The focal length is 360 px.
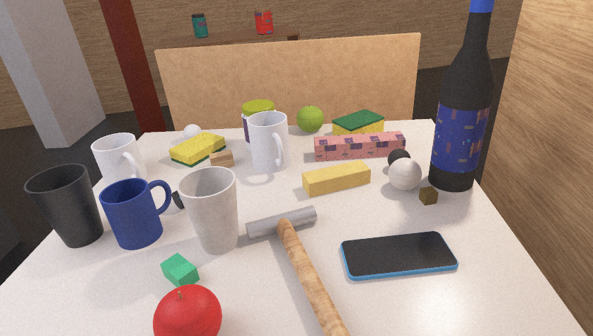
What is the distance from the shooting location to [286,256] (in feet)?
1.678

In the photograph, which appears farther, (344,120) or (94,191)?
(344,120)

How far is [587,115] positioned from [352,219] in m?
0.421

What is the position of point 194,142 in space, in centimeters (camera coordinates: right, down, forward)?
(-22.9, -5.8, 79.5)

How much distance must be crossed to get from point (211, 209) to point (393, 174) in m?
0.313

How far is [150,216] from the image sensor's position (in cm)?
54.0

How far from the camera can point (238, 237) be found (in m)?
0.538

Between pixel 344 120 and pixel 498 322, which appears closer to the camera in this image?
pixel 498 322

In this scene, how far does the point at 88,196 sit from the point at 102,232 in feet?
0.252

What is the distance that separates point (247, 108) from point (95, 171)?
6.787 ft

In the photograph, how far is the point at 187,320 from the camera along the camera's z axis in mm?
361

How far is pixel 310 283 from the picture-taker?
0.435m

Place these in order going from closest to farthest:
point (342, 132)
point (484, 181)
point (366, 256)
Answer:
point (366, 256)
point (342, 132)
point (484, 181)

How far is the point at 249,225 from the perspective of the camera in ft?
1.755

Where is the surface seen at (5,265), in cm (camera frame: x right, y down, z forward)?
(-136.9, 45.7, 166.9)

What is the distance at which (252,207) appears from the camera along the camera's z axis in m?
0.618

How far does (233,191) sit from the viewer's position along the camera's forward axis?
0.488 metres

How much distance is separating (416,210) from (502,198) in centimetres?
42.1

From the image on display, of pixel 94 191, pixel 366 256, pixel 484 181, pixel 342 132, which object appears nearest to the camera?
pixel 366 256

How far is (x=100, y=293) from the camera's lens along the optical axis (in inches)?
18.78

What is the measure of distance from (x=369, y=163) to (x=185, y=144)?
40.4 cm

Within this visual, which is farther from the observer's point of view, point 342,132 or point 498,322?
point 342,132

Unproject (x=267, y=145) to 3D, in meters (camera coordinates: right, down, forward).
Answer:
(-0.056, -0.043, 0.680)
